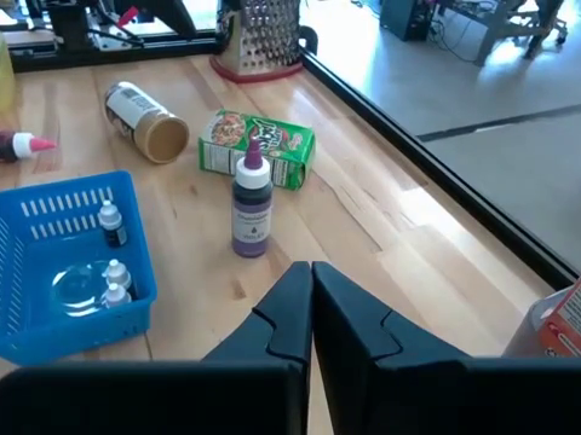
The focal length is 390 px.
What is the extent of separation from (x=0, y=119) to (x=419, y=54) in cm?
320.5

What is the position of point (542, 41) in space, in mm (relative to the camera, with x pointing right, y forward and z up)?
(2244, 3508, 1565)

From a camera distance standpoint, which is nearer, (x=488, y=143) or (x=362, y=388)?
(x=362, y=388)

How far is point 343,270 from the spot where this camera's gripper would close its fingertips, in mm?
267

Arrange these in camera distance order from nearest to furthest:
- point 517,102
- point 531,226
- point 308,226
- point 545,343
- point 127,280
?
point 545,343 → point 127,280 → point 308,226 → point 531,226 → point 517,102

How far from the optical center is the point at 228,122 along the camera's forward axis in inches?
18.25

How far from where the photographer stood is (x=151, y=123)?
16.77 inches

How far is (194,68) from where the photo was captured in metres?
0.67

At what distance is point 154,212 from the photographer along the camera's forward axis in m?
0.40

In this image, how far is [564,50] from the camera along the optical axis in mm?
3462

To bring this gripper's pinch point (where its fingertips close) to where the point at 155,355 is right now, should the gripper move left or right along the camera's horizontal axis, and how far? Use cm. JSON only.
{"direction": "left", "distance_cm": 10.9}

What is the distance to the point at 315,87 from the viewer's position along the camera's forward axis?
0.65 m

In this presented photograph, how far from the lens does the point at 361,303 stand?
0.258ft

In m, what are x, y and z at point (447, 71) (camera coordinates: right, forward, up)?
(1.165, 2.934, 1.084)

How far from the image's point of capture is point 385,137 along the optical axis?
54.9 centimetres

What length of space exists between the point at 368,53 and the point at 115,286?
318.8cm

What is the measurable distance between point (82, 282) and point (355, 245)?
0.25 metres

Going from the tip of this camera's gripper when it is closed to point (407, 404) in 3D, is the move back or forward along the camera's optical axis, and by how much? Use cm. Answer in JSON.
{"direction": "back", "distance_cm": 6.2}

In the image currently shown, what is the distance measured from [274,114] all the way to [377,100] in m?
2.10

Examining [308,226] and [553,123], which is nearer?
[308,226]

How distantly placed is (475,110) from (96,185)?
263.0 centimetres

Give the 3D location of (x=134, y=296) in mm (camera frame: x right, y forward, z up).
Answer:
(-130, 325, -66)

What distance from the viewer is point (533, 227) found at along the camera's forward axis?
5.739ft

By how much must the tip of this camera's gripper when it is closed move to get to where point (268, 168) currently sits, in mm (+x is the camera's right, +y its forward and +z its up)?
(-26, 207, 57)

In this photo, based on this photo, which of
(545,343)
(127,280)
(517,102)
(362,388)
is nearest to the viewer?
(362,388)

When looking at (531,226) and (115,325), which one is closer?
(115,325)

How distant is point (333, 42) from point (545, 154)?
5.887ft
